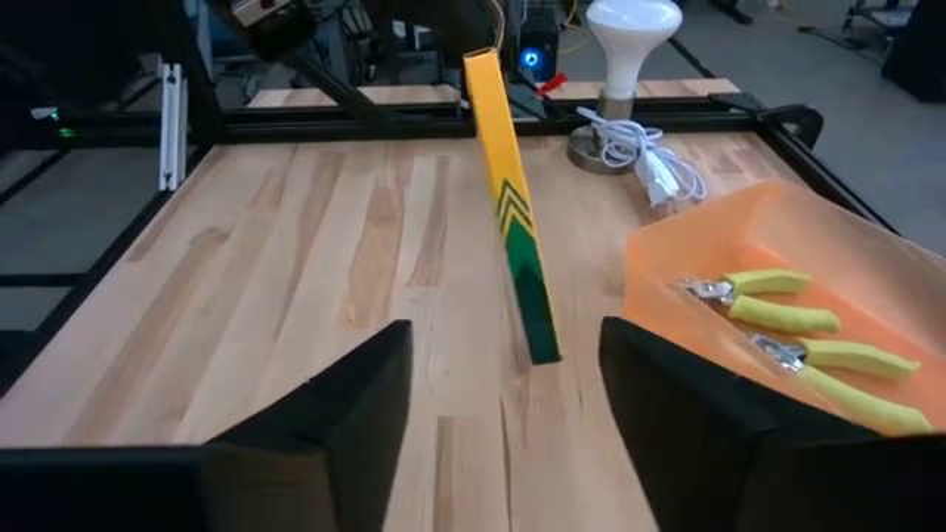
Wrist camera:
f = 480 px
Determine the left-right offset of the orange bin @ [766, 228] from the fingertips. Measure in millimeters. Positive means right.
+259
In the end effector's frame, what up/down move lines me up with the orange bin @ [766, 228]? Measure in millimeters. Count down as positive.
+70
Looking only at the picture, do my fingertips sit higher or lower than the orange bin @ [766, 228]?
lower
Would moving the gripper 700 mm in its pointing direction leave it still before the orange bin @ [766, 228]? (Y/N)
N
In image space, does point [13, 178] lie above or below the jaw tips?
above
